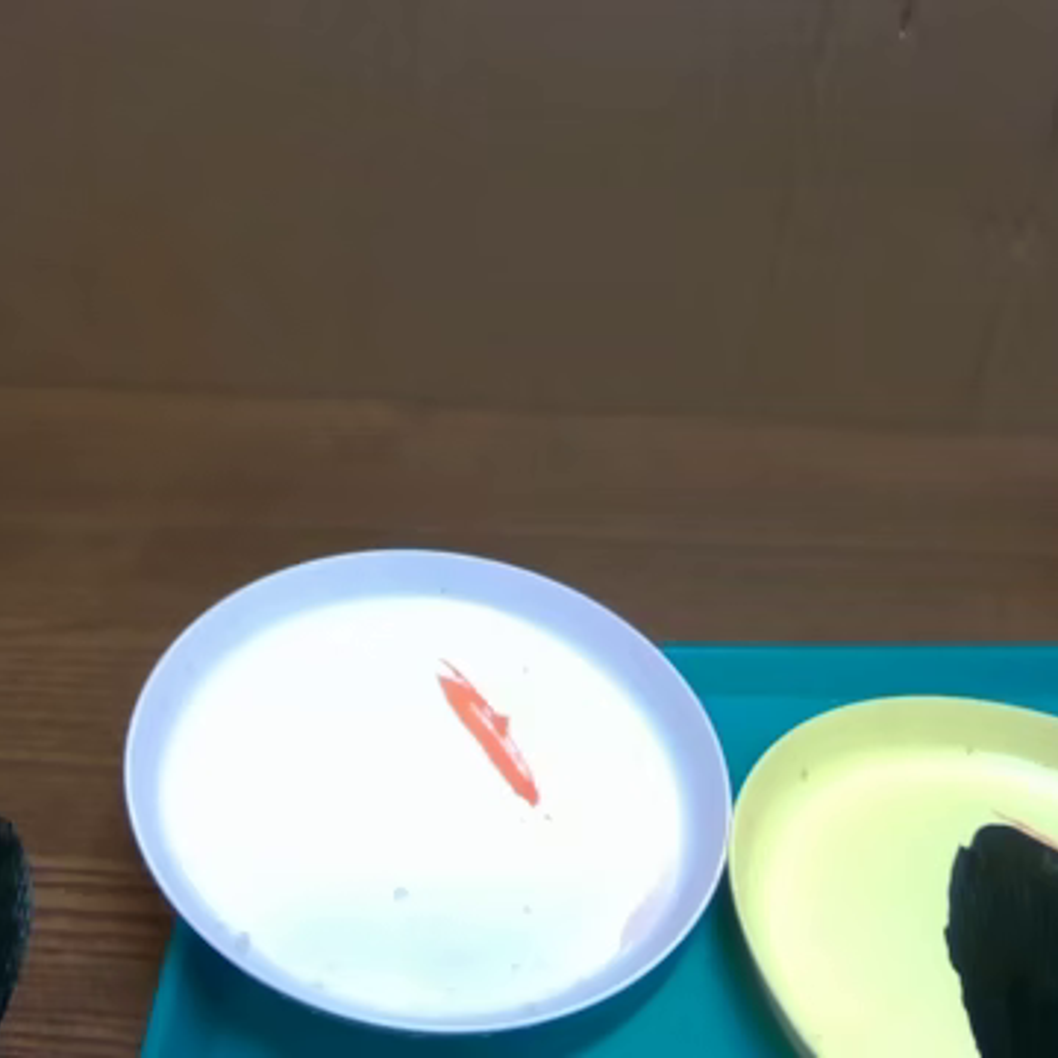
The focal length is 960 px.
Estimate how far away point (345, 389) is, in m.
0.609
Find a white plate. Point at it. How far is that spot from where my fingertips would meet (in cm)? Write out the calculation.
Where the fingertips would meet: pixel (482, 869), depth ≈ 9.5 cm
White plate: pixel (424, 777), depth ≈ 30.8 cm
Forward = object depth − fingertip depth = 30.8 − 9.5 = 21.3 cm
Right of the fingertips ≈ -2.1 cm
Down from the fingertips ≈ 4.6 cm
Total distance = √(forward² + right² + down²) = √(21.3² + (-2.1)² + 4.6²) = 21.9 cm
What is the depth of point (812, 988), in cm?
25.6
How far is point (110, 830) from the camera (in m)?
0.301
